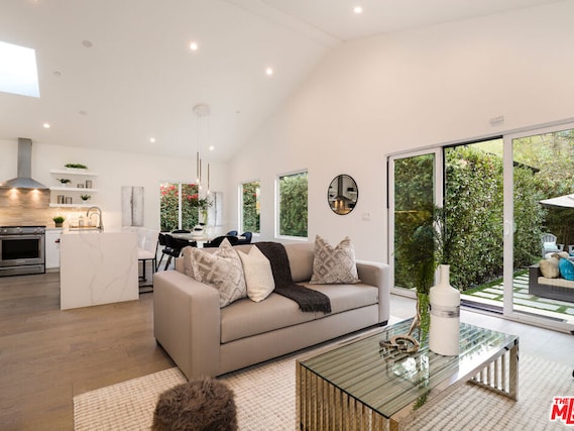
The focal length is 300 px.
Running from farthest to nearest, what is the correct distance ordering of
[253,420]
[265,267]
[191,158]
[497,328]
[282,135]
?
1. [191,158]
2. [282,135]
3. [497,328]
4. [265,267]
5. [253,420]

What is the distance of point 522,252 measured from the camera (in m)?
3.43

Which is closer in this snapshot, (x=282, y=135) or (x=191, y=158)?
(x=282, y=135)

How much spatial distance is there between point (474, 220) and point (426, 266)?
3.21 m

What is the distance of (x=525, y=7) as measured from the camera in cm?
327

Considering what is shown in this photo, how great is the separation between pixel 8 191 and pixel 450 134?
804cm

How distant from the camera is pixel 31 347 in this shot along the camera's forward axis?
101 inches

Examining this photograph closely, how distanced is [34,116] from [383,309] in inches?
266

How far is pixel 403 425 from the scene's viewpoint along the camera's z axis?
1173mm

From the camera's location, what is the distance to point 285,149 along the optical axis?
6406 millimetres

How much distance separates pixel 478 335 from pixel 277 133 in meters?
5.47

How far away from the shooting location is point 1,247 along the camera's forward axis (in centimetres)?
537

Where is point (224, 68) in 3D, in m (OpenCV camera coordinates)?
(-1.07, -2.51, 5.10)

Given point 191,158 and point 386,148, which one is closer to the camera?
point 386,148

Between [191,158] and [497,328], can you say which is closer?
[497,328]

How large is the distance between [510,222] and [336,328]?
2.37 meters

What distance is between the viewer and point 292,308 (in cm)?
241

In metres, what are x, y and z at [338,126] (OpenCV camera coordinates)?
(0.88, -1.54, 5.25)

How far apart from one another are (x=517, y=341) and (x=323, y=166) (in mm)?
4074

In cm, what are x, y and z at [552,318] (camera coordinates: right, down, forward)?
(274, 106, 322)

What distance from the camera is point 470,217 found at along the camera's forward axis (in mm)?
4420

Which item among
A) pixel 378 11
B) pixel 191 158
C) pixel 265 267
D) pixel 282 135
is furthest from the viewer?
pixel 191 158

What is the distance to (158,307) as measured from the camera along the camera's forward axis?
253 cm
